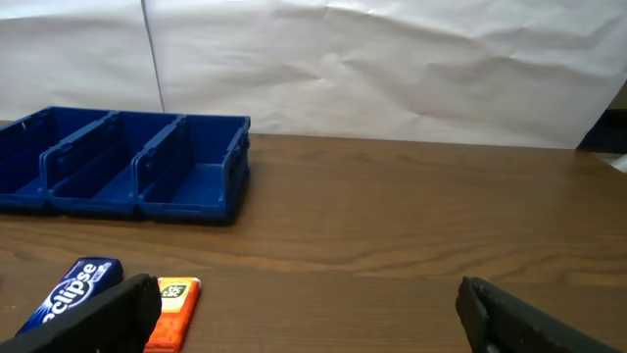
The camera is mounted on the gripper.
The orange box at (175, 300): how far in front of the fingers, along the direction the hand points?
11.4 cm
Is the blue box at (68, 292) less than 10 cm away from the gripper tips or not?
no
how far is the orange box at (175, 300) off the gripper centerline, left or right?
11.7 cm to the left
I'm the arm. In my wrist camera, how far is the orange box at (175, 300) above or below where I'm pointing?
14.4 cm down
